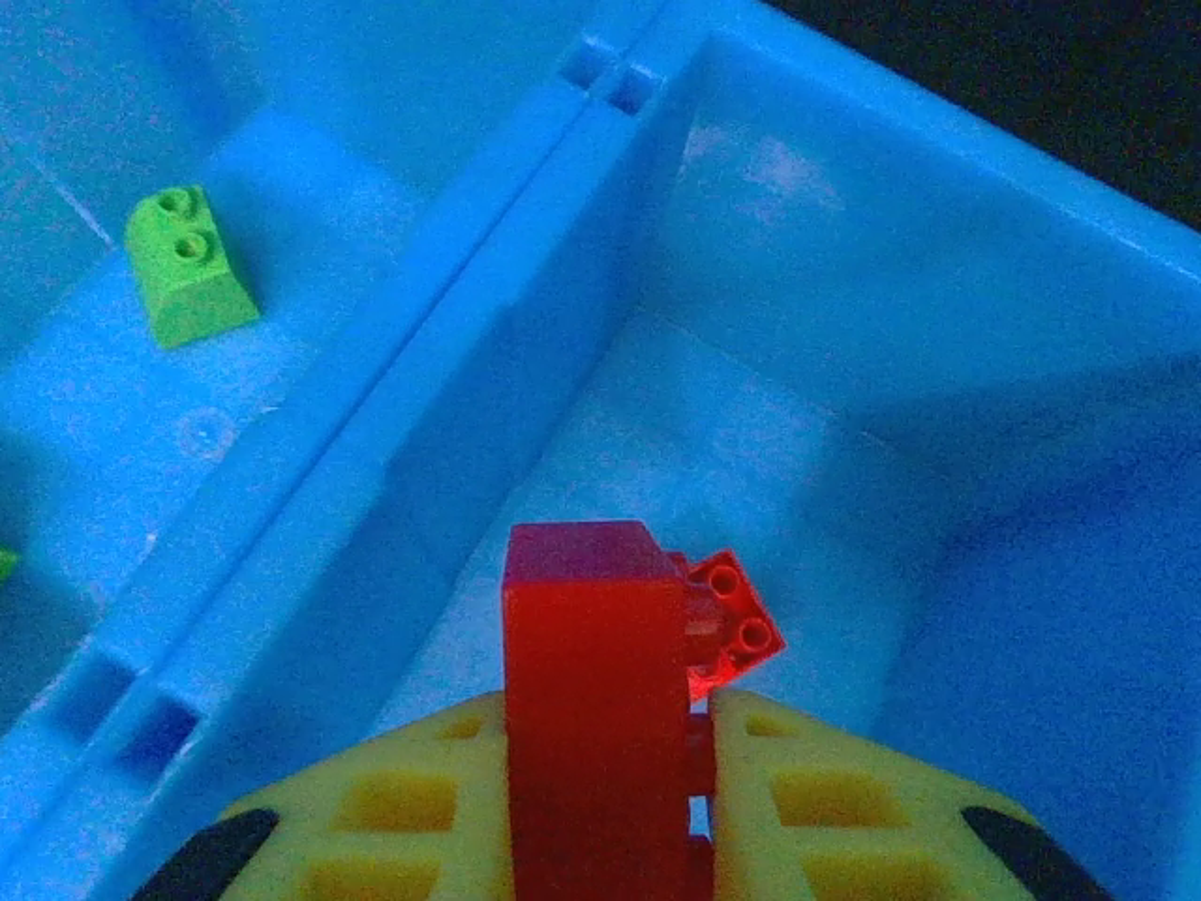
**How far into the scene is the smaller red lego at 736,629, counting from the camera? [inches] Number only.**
7.8

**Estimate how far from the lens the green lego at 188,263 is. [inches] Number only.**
8.0

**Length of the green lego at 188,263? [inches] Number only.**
1.6

